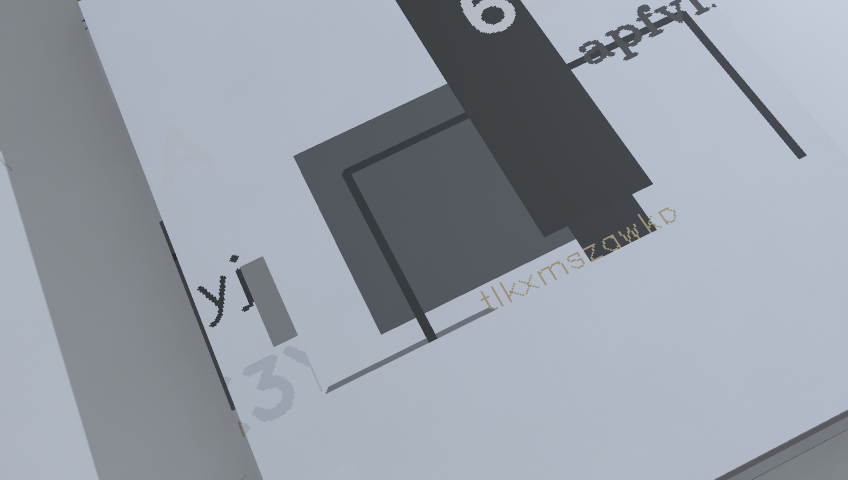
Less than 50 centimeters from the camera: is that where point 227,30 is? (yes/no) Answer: Yes
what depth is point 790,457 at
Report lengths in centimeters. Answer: 19.2 centimeters
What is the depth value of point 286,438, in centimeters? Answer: 19.1 centimeters
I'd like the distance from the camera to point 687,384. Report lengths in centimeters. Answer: 18.5 centimeters
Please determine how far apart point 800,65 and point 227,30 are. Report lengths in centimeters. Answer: 13.6 centimeters
